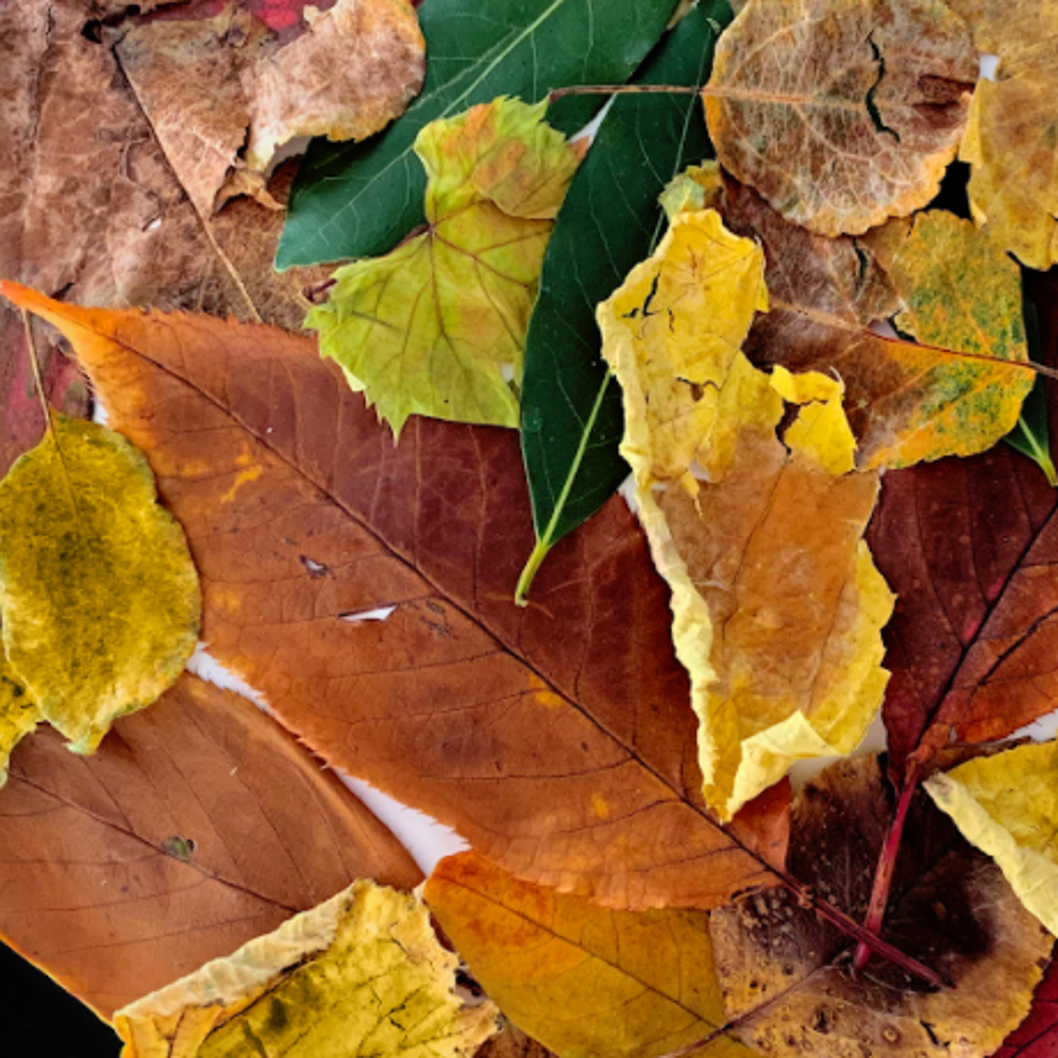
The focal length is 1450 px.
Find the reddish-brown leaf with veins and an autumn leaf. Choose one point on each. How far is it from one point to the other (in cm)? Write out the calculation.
Reddish-brown leaf with veins: at (159, 845), depth: about 17.9 cm
Autumn leaf: at (428, 615), depth: about 16.7 cm
Gap across the image: about 4.6 cm
Depth gap = 17.9 - 16.7 = 1.2 cm
Distance = sqrt(gap across the image^2 + depth gap^2) = sqrt(4.6^2 + 1.2^2) = 4.8 cm
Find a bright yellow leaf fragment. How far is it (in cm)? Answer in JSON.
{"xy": [748, 516], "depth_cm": 16.3}
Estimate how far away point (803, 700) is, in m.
0.164
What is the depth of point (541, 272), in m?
0.172
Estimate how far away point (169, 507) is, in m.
0.165
